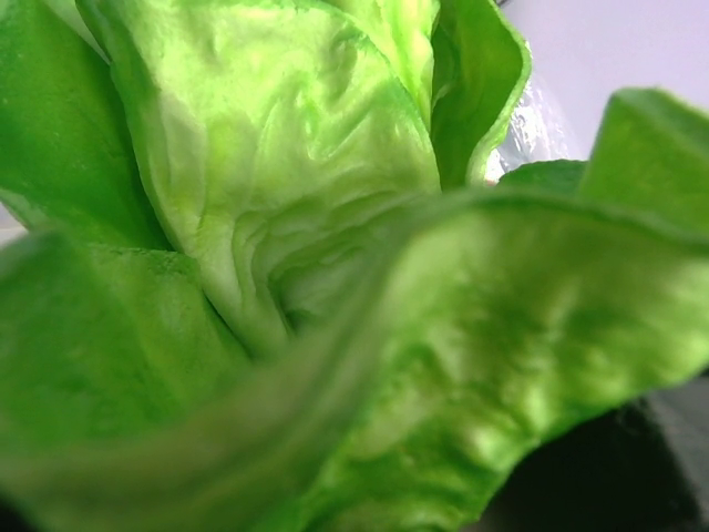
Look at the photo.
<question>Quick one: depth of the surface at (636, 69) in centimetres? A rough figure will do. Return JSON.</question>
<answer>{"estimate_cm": 57}</answer>
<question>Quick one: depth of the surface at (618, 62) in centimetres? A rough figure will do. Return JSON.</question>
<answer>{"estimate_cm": 58}</answer>
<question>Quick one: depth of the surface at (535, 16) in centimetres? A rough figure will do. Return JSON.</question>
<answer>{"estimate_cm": 68}</answer>
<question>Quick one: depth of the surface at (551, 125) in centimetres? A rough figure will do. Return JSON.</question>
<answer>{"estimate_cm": 65}</answer>
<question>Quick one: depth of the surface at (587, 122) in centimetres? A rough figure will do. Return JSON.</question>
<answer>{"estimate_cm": 62}</answer>
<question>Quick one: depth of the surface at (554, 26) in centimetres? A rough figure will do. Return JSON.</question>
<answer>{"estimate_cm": 65}</answer>
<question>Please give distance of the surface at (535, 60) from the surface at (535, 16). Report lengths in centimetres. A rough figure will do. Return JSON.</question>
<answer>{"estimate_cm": 7}</answer>
